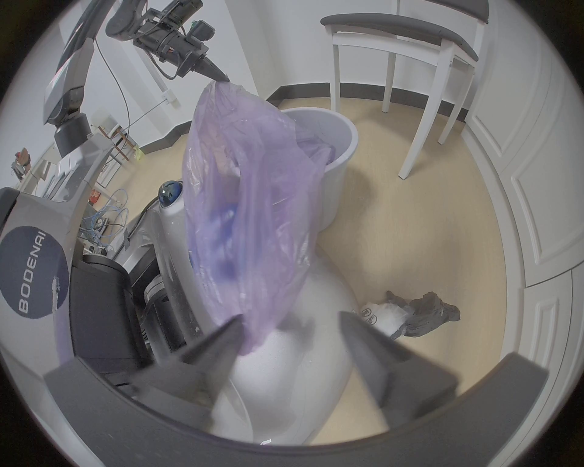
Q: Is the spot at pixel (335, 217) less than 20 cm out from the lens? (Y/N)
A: N.
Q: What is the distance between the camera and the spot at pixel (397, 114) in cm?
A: 59.7 cm.
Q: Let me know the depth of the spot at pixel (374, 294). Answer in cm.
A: 33.0 cm.
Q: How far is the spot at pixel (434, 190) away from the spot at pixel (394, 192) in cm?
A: 16.1 cm.
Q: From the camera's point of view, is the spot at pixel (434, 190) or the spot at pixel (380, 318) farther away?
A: The spot at pixel (434, 190).
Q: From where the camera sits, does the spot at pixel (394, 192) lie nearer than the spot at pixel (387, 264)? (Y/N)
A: N.
